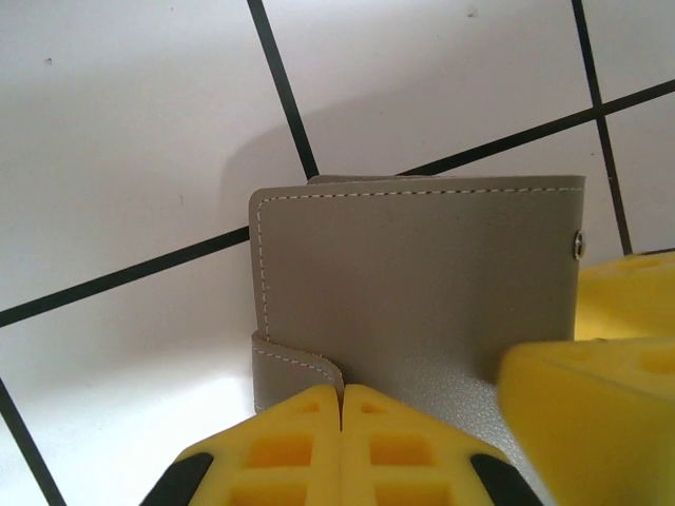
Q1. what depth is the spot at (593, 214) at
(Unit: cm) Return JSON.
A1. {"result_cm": 14.2}

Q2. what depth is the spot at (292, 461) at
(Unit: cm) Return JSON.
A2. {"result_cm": 7.3}

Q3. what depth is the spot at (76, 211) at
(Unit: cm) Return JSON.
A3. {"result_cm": 10.9}

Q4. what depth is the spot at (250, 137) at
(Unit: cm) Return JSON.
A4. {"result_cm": 11.6}

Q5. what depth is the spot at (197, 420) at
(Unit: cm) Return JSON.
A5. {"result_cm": 12.2}

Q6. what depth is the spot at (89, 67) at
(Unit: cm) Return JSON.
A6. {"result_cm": 10.6}

